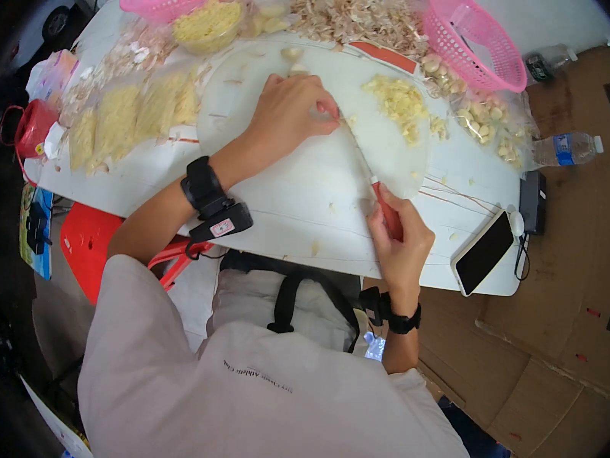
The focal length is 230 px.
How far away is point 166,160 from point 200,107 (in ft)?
0.27

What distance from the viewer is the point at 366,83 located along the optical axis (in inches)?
10.79

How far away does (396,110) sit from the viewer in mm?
275

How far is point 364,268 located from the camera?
0.30 m

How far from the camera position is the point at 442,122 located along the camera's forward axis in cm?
29.8

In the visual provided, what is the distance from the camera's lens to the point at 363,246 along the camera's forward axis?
29.5cm

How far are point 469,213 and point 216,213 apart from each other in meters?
0.37

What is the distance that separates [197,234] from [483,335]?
0.66m

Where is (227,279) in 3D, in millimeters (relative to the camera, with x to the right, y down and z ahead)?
(-147, 94, 421)

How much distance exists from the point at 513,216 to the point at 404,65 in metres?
0.34

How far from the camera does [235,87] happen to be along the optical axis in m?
0.26

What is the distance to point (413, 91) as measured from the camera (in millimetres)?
273

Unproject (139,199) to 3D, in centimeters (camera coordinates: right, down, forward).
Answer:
(-22.6, -3.9, 25.7)

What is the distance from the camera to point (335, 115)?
0.26 metres

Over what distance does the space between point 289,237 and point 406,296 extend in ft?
0.56

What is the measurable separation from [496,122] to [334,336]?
48.6 cm

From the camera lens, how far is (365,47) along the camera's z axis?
0.27 meters

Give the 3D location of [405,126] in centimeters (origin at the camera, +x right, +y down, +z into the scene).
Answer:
(13.8, -14.2, 28.0)
